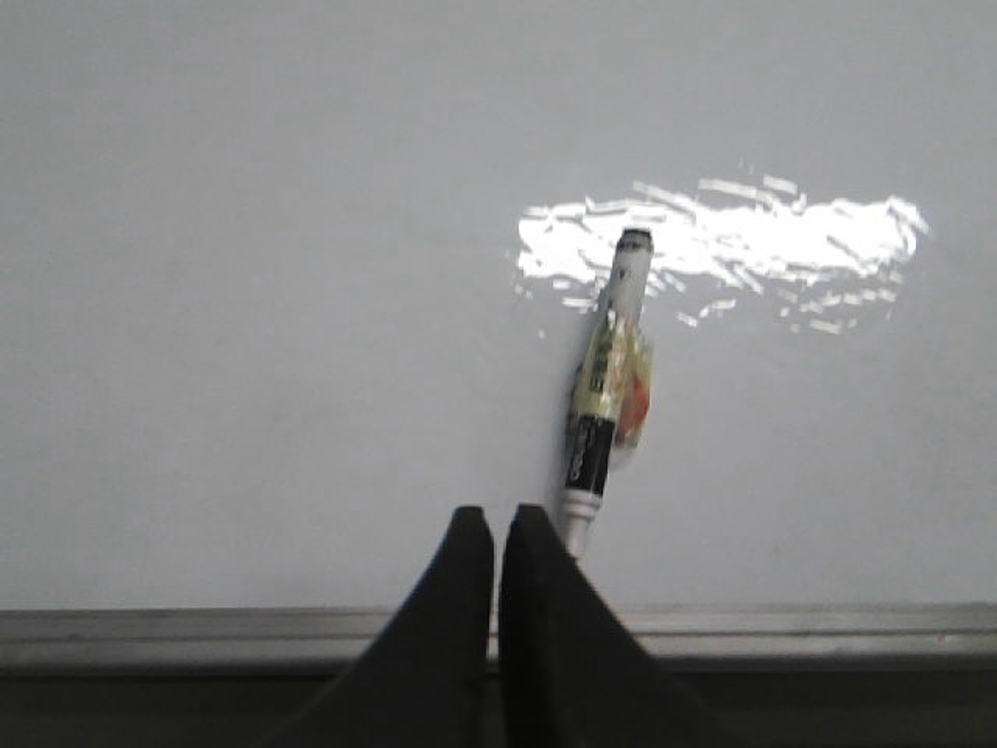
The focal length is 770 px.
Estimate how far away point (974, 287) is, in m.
0.342
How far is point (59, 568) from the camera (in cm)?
28.1
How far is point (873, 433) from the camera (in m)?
0.316
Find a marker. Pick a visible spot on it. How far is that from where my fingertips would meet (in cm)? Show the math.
Where the fingertips would meet: pixel (496, 561), depth ≈ 11.6 cm
Marker: pixel (603, 385), depth ≈ 29.1 cm
Forward = object depth - fingertip depth = 29.1 - 11.6 = 17.5 cm
Right of the fingertips ≈ 4.0 cm
Down from the fingertips ≈ -1.7 cm
Total distance = √(forward² + right² + down²) = √(17.5² + 4.0² + (-1.7)²) = 18.0 cm
